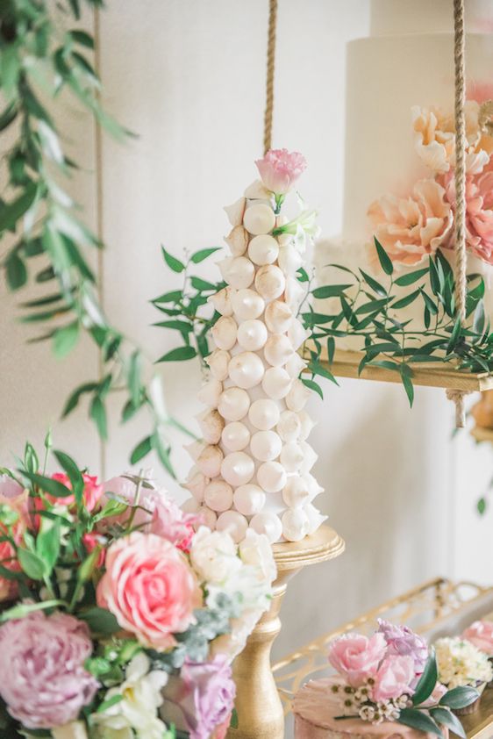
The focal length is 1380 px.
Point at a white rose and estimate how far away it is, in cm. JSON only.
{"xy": [214, 556], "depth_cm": 114.2}
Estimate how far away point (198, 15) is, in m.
1.573
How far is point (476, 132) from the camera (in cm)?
145.7
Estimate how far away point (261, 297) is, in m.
1.324
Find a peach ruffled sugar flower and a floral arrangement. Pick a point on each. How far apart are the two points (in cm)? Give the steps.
Peach ruffled sugar flower: pixel (412, 222), depth: about 146.2 cm
Floral arrangement: pixel (394, 680), depth: about 132.8 cm
Offset across the image: about 45.4 cm
Depth offset = 146.2 - 132.8 = 13.4 cm
Total distance = sqrt(offset across the image^2 + depth offset^2) = sqrt(45.4^2 + 13.4^2) = 47.3 cm
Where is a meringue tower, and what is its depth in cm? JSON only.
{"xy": [258, 373], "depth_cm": 131.3}
